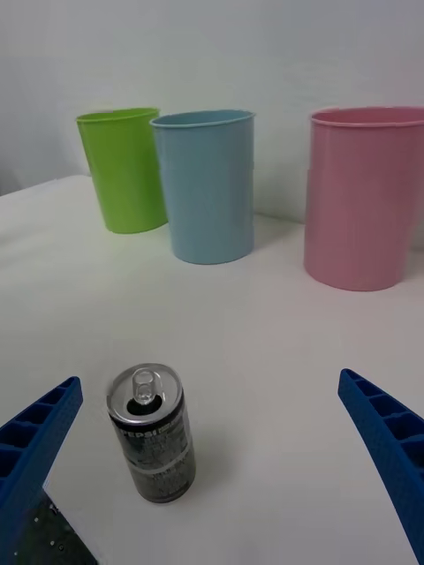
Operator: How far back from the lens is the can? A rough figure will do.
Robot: 220 millimetres
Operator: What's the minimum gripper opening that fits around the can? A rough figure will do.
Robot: 51 millimetres
